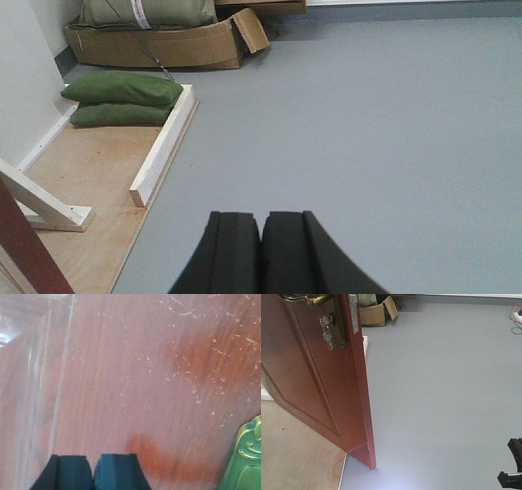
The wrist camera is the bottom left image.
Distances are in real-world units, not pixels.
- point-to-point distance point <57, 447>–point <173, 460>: 8 cm
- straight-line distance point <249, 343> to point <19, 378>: 14 cm
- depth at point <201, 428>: 20 cm
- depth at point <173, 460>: 21 cm
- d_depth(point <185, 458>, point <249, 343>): 3 cm
